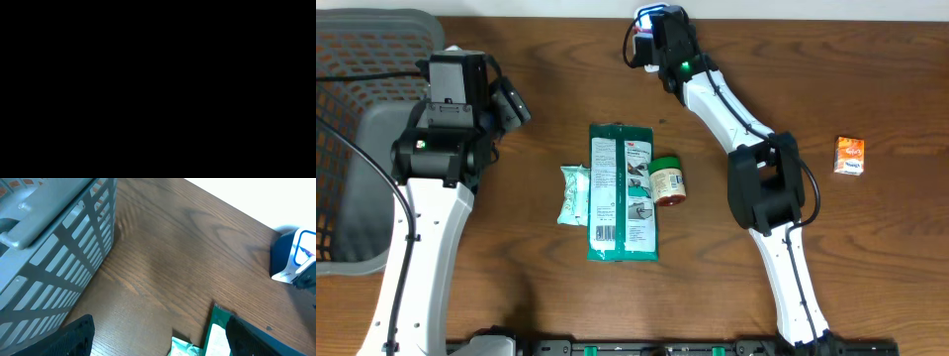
Operator: Current distance from fingertips to the scanner near column 296, row 257? [centimetres]
Robot: 42.0 cm
